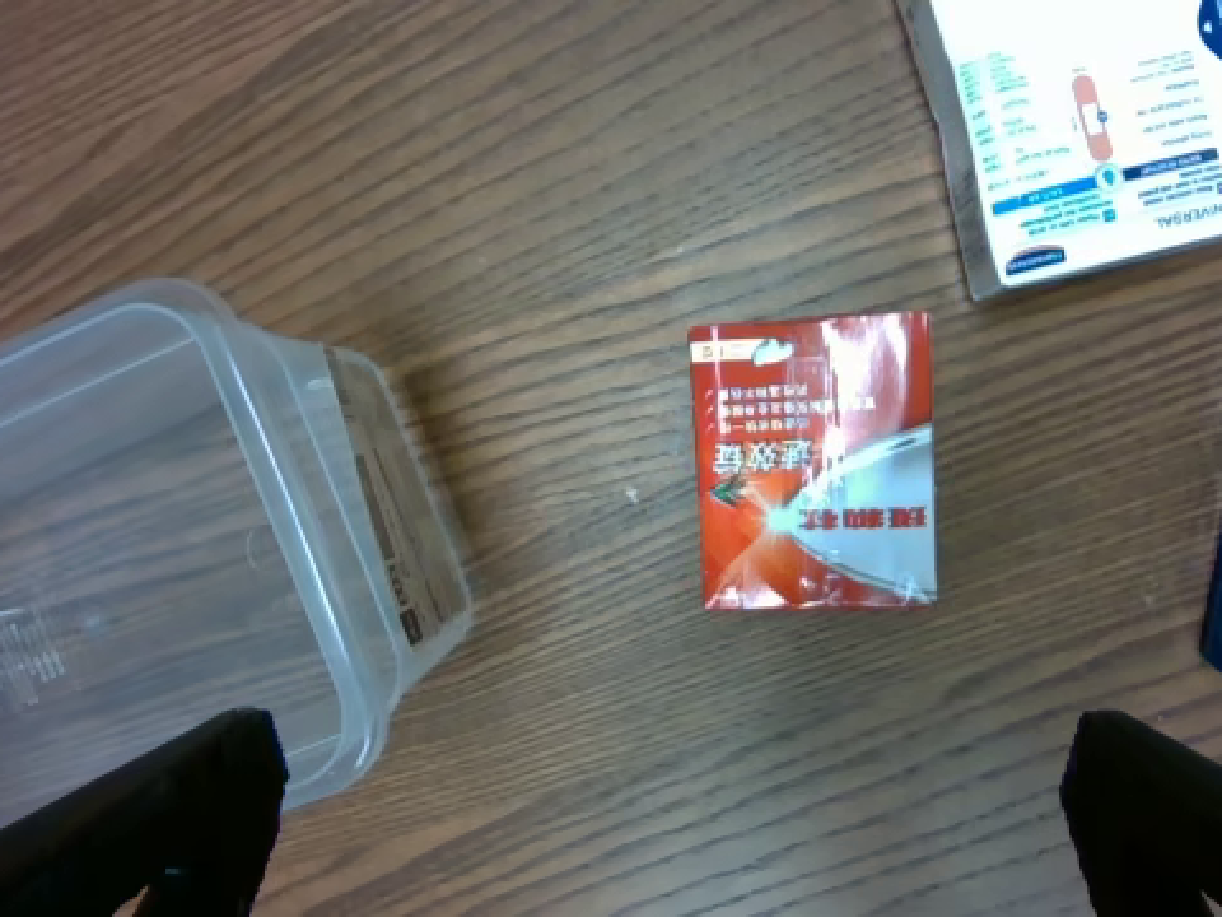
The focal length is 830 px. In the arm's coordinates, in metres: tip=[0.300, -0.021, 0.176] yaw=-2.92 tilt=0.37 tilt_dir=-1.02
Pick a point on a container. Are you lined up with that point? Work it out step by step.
Container: at (156, 543)
Going straight down, the gripper lands at: (729, 532)
Offset right in the picture ≈ -0.220 m
Offset up in the picture ≈ -0.017 m
Picture right, in the arm's axes = (cos(yaw), sin(yaw)) = (cos(-2.92), sin(-2.92)) = (-0.976, -0.220)
Picture up, in the arm's axes = (-sin(yaw), cos(yaw)) = (0.220, -0.976)
Move = offset right × picture right + offset up × picture up = -0.220 × (-0.976, -0.220) + (-0.017) × (0.220, -0.976) = (0.211, 0.065) m
Goal = tip + move = (0.300, -0.021) + (0.211, 0.065) = (0.511, 0.044) m
Distance to move = √(0.211² + 0.065²) = 0.221 m
Lined up (within 0.02 m)? 0.221 ≥ 0.02, so no
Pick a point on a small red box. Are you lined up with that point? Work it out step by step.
Small red box: at (808, 385)
Going straight down, the gripper lands at: (729, 532)
Offset right in the picture ≈ 0.022 m
Offset up in the picture ≈ 0.044 m
Picture right, in the arm's axes = (cos(yaw), sin(yaw)) = (cos(-2.92), sin(-2.92)) = (-0.976, -0.220)
Picture up, in the arm's axes = (-sin(yaw), cos(yaw)) = (0.220, -0.976)
Move = offset right × picture right + offset up × picture up = 0.022 × (-0.976, -0.220) + 0.044 × (0.220, -0.976) = (-0.012, -0.048) m
Goal = tip + move = (0.300, -0.021) + (-0.012, -0.048) = (0.288, -0.069) m
Distance to move = √((-0.012)² + (-0.048)²) = 0.049 m
Lined up (within 0.02 m)? 0.049 ≥ 0.02, so no
